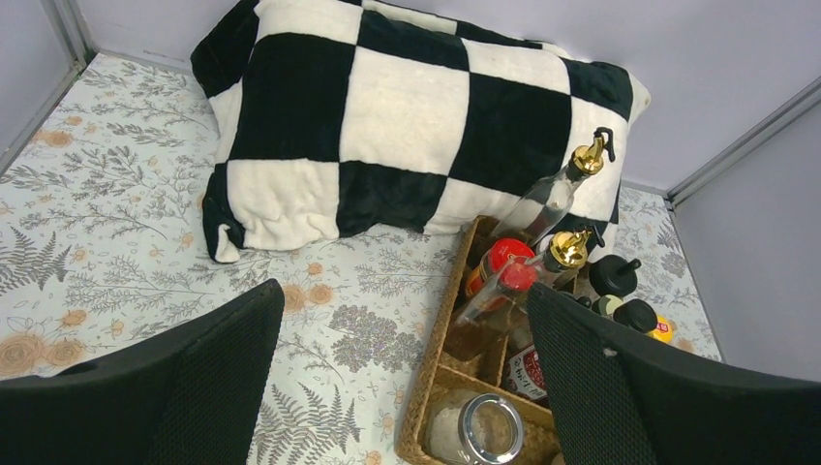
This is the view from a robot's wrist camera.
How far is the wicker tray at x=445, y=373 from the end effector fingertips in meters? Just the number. 0.382
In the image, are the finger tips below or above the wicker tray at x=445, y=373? above
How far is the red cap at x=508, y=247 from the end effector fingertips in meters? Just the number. 0.387
